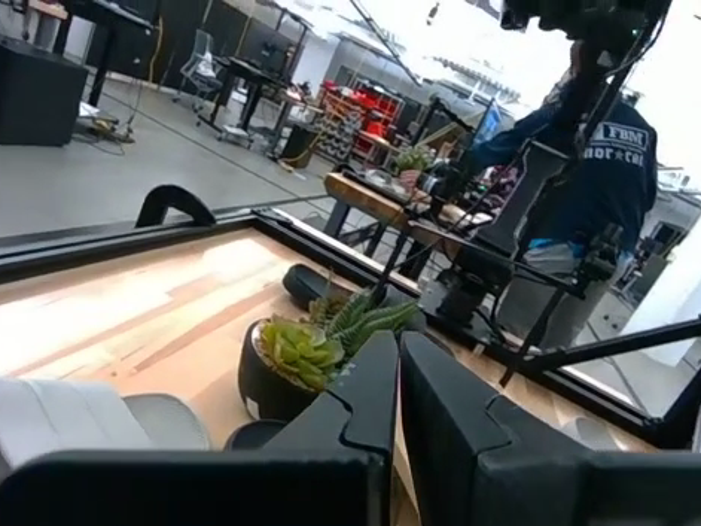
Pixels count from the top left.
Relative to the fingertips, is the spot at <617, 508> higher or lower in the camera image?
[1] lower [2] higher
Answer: 1
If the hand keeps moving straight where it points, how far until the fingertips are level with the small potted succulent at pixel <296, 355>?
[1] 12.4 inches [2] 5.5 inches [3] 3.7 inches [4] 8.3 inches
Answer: 4
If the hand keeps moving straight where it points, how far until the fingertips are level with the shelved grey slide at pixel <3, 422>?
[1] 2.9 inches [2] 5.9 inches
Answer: 1
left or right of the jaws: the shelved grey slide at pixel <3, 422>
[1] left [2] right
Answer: 1
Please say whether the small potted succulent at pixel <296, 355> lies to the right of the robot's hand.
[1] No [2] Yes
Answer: 1
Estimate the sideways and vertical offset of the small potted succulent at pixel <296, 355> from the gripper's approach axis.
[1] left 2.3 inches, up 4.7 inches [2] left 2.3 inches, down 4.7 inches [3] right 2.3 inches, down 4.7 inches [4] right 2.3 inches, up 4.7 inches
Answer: 2
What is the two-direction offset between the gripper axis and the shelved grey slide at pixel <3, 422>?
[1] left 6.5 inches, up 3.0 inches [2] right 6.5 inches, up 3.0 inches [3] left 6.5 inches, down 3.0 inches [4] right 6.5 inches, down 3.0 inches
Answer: 3
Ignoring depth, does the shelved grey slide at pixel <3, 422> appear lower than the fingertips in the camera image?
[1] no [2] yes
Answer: 2
